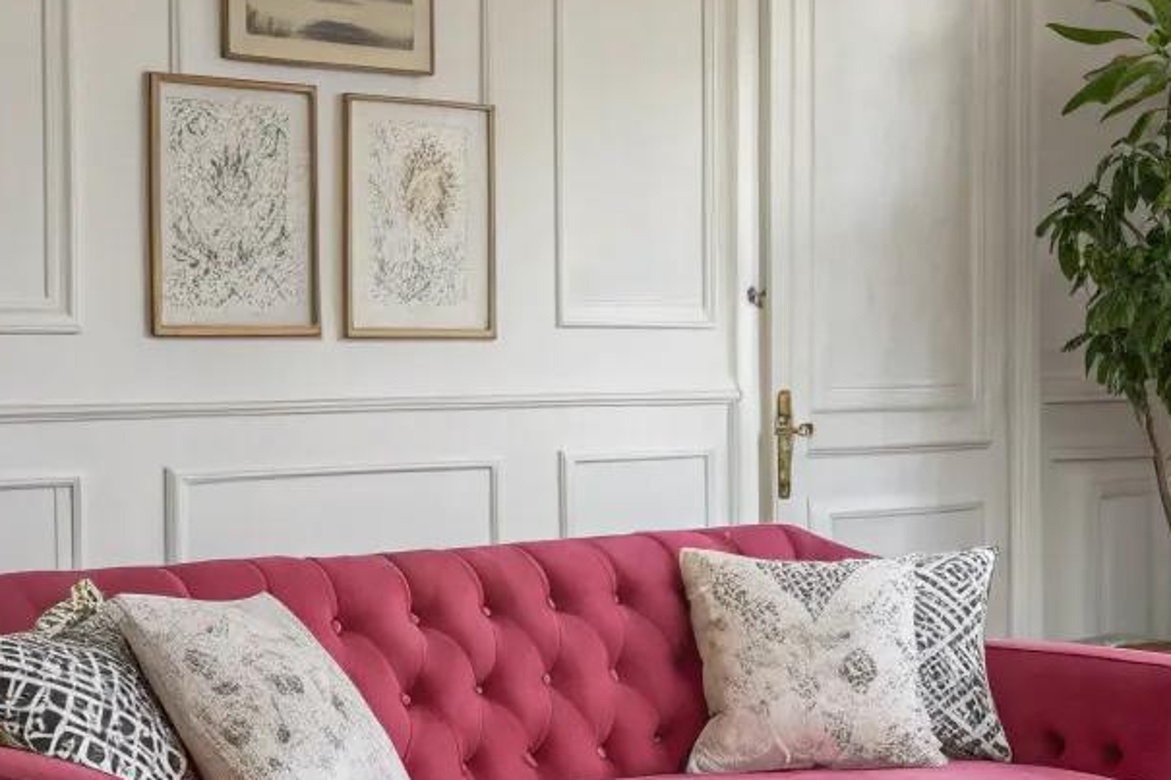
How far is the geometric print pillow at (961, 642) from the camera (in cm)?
392.0
